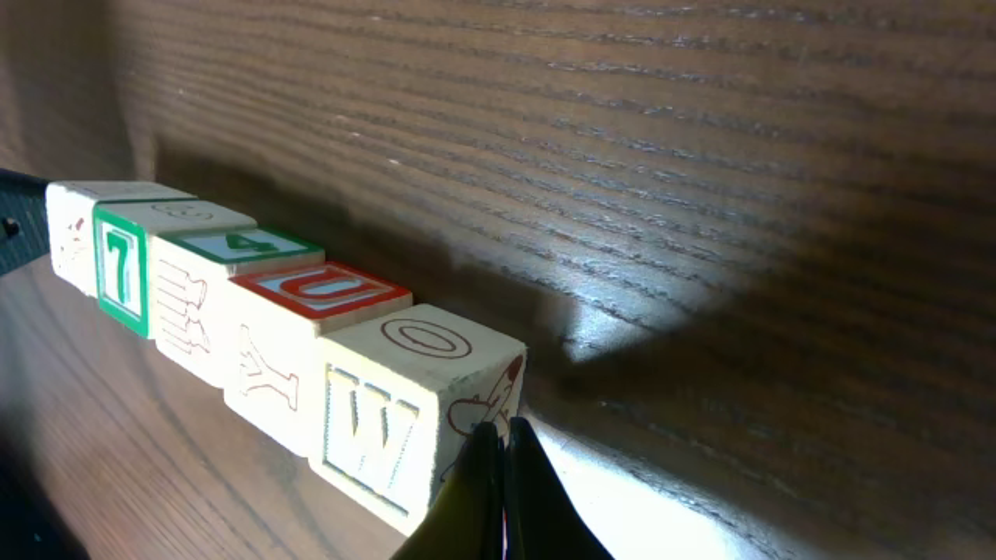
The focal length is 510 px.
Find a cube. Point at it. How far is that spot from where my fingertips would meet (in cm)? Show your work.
Where the fingertips would meet: at (492, 463), depth ≈ 9.5 cm
Cube: at (424, 371), depth ≈ 8.5 cm
Forward = object depth − fingertip depth = 8.5 − 9.5 = -1.0 cm
Right of the fingertips ≈ -1.1 cm
Down from the fingertips ≈ -1.9 cm
Total distance = √(forward² + right² + down²) = √((-1.0)² + (-1.1)² + (-1.9)²) = 2.4 cm
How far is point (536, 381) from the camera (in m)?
0.10
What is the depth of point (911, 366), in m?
0.07
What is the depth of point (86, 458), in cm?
25.0
